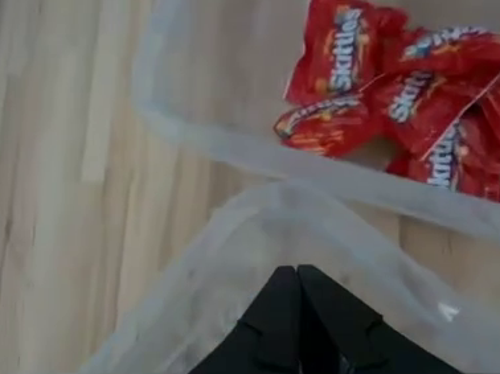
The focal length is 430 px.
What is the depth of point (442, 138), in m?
0.26
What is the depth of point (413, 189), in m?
0.29
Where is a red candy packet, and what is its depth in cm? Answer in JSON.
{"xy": [348, 24], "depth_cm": 28.8}
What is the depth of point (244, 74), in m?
0.33
